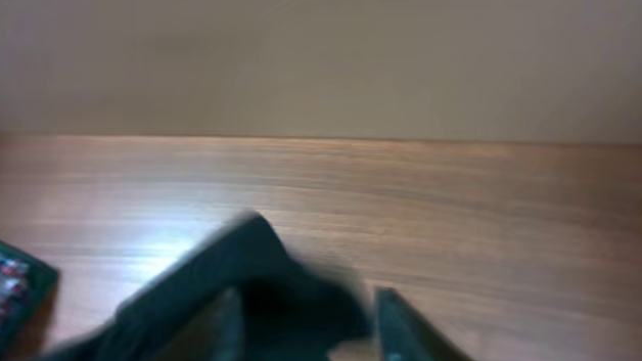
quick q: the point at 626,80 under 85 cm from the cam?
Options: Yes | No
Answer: Yes
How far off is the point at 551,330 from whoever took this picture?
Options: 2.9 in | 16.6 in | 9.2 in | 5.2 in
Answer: 16.6 in
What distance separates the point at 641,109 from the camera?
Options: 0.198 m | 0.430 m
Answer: 0.430 m
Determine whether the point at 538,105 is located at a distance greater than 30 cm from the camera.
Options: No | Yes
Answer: Yes
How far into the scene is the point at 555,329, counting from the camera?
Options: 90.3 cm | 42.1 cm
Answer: 42.1 cm
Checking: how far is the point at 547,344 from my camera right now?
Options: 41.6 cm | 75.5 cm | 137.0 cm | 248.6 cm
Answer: 41.6 cm
